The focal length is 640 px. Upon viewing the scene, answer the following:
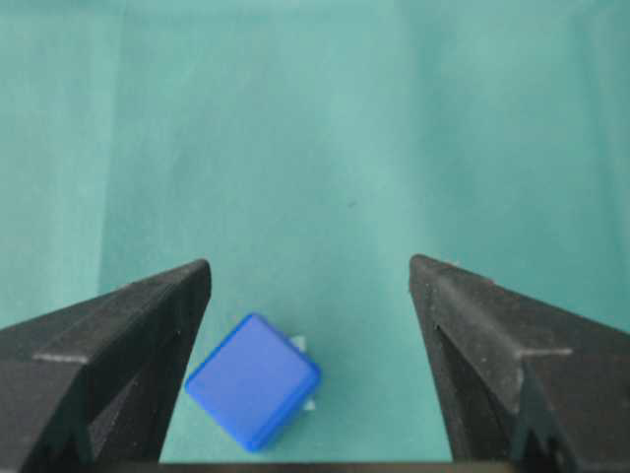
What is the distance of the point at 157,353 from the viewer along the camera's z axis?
12.9 centimetres

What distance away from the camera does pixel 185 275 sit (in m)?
0.142

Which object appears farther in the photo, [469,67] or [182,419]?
[469,67]

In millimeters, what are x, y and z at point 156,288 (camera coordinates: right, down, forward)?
(-30, 8, 126)

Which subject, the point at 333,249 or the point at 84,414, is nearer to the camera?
the point at 84,414

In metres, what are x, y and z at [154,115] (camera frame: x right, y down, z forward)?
(-0.080, -0.066, 0.327)

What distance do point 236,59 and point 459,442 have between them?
262mm

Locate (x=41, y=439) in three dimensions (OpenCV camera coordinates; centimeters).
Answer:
(-3.4, 2.4, 8.1)

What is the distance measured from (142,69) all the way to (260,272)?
126 mm

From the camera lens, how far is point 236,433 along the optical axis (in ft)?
0.815

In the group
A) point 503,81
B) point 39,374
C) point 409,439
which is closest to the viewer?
point 39,374

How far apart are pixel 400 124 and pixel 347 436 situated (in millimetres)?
155

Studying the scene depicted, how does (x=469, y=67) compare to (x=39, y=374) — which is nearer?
(x=39, y=374)

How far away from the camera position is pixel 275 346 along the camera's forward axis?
0.849ft

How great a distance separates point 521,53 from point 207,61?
0.540 ft

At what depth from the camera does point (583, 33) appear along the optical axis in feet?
1.107

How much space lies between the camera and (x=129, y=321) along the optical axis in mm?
109

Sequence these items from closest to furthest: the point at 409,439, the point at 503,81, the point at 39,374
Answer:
1. the point at 39,374
2. the point at 409,439
3. the point at 503,81

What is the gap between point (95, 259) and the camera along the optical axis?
30.7 cm

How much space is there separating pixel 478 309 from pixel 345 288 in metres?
0.197

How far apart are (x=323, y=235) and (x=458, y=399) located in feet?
0.633

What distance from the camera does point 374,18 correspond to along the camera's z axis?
1.119ft

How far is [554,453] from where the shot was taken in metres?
0.082
